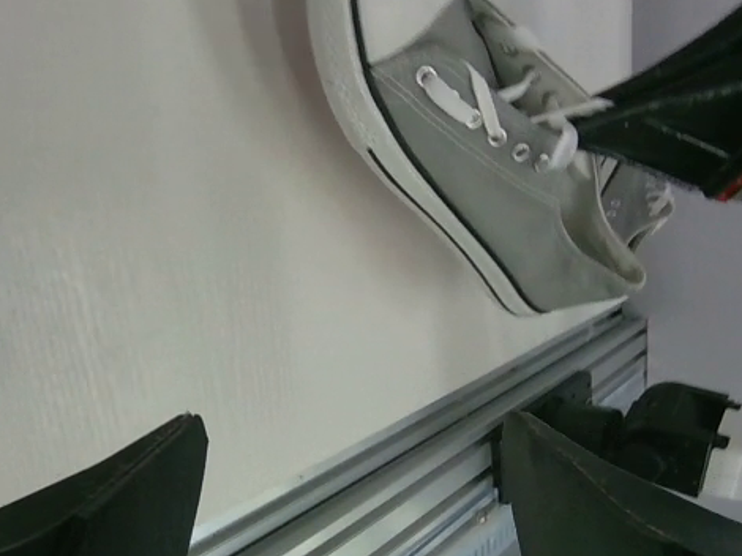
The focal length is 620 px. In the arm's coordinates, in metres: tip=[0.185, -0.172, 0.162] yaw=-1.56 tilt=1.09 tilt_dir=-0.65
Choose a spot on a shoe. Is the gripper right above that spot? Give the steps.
Shoe: pixel (445, 95)
Where the gripper would land: (71, 376)
Offset right in the image ≈ 0.136 m
Offset up in the image ≈ 0.123 m
Image right, in the arm's axes = (cos(yaw), sin(yaw)) = (cos(-1.56), sin(-1.56)) = (0.011, -1.000)
Image up, in the arm's axes = (-sin(yaw), cos(yaw)) = (1.000, 0.011)
Move = offset right × image right + offset up × image up = 0.136 × (0.011, -1.000) + 0.123 × (1.000, 0.011) = (0.124, -0.135) m
Target = tip + move = (0.185, -0.172) + (0.124, -0.135) = (0.309, -0.307) m
Length of the move = √(0.124² + (-0.135)²) = 0.183 m
Lined up (within 0.02 m)? 0.183 ≥ 0.02, so no
